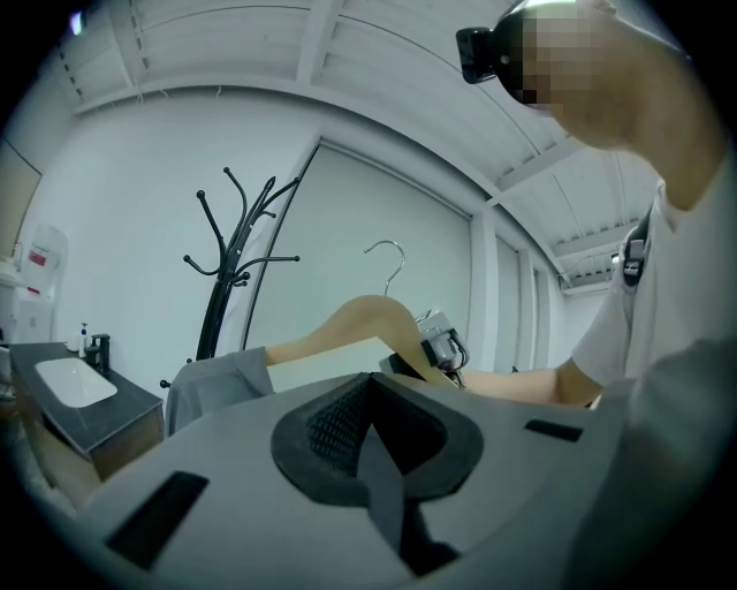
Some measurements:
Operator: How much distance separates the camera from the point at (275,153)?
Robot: About 30.7in.
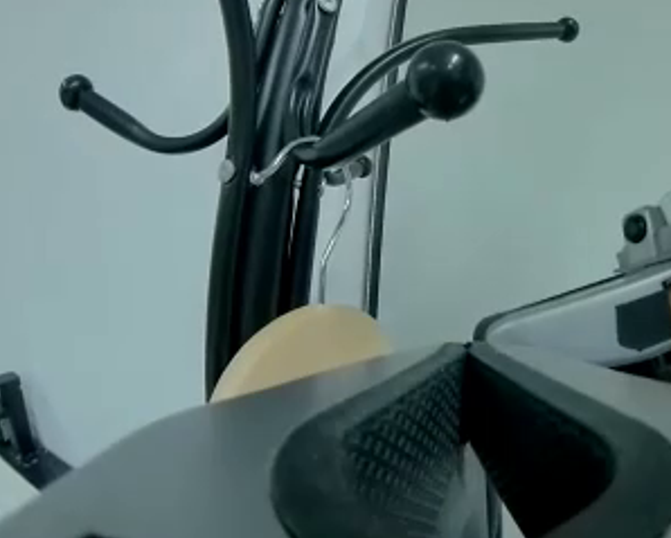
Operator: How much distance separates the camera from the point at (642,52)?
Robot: About 16.6in.
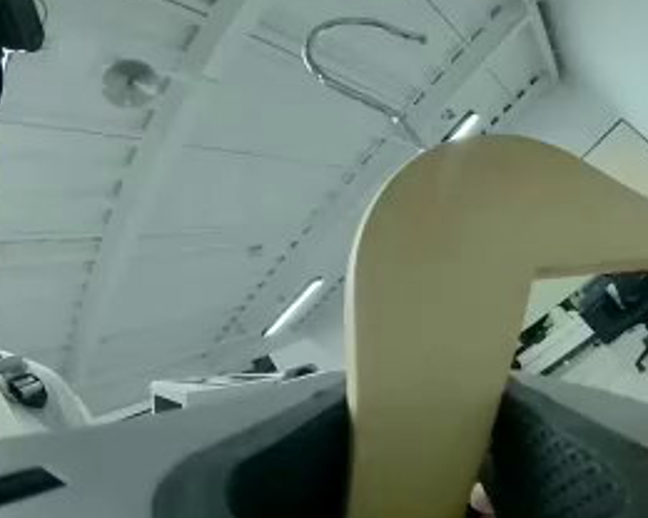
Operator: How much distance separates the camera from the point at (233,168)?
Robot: About 99.8in.
